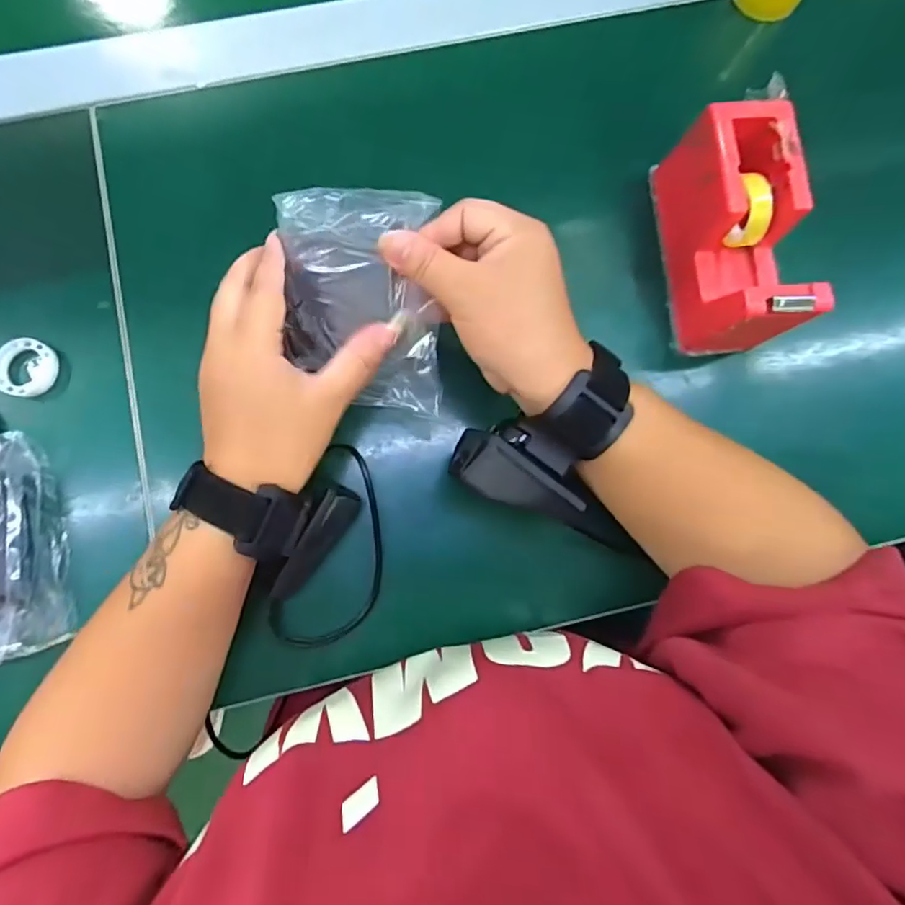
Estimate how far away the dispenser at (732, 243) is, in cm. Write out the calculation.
Opposite edges: (711, 103), (761, 344)
Physical size: about 15.0 cm
Size in the image = sqrt((761 - 711)^2 + (344 - 103)^2) = 246 px
Focal length: about 580 px
Distance = focal length * physical size / size in the image = 580 * 15.0 / 246 = 35.4 cm
